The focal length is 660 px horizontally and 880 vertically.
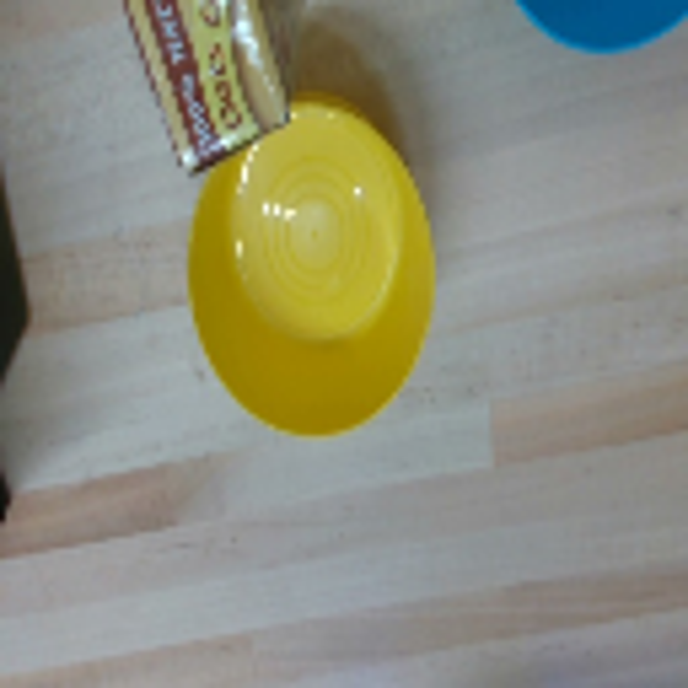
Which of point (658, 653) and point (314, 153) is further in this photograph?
point (658, 653)

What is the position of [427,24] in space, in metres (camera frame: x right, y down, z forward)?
(0.036, -0.105, 0.294)

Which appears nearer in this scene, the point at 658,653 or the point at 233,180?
the point at 233,180

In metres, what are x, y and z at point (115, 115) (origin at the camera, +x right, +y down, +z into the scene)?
(-0.105, -0.078, 0.307)

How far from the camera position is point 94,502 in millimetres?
390

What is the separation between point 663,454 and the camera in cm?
38.3

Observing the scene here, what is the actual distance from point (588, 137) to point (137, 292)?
22.8 centimetres

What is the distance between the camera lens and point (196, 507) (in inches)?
15.46

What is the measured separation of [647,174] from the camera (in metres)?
0.322

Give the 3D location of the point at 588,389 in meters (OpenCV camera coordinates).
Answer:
(0.134, 0.019, 0.366)

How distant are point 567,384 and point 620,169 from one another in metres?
0.091

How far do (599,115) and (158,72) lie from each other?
20.9 cm

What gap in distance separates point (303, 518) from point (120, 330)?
134mm

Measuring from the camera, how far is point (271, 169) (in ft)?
1.044

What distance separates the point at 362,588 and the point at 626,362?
0.186 meters

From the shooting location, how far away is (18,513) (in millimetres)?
393

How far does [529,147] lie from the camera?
1.035 ft

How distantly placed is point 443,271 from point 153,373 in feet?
0.525

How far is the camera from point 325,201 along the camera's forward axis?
12.75 inches

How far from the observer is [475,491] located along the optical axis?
0.391 m
